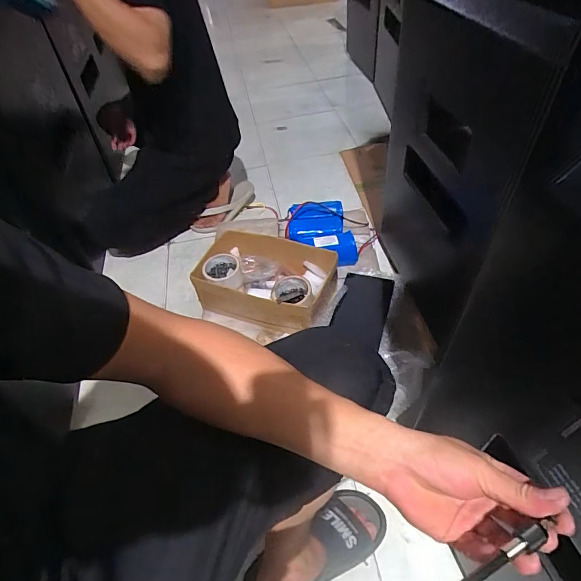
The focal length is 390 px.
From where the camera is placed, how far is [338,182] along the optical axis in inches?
57.90

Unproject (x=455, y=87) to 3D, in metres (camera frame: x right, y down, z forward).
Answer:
(0.319, -0.393, 0.760)

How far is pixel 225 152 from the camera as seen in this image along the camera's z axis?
1.181 metres

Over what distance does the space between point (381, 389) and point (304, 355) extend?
99 millimetres

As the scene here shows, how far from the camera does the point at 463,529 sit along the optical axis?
1.020ft

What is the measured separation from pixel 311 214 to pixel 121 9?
602 mm

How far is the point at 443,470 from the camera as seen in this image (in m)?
0.300

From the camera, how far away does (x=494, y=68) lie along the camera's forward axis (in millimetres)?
677

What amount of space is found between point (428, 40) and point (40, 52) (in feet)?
3.602

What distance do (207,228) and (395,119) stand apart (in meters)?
0.697

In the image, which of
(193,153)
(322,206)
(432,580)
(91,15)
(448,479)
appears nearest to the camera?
(448,479)

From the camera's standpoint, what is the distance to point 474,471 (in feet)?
0.976

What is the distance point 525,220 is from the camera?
440mm

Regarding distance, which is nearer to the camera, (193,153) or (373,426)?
(373,426)

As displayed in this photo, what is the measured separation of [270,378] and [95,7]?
818mm

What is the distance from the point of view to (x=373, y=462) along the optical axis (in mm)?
320

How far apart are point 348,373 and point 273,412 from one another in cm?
12.1

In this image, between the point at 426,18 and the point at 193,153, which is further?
the point at 193,153

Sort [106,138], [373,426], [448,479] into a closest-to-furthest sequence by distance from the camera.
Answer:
[448,479], [373,426], [106,138]

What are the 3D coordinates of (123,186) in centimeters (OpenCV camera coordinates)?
(-58.2, -36.3, 136.9)

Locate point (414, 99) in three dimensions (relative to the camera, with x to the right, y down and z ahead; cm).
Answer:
(26.8, -41.1, 84.2)

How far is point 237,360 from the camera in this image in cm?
35.5

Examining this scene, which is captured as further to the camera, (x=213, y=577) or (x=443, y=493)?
(x=213, y=577)
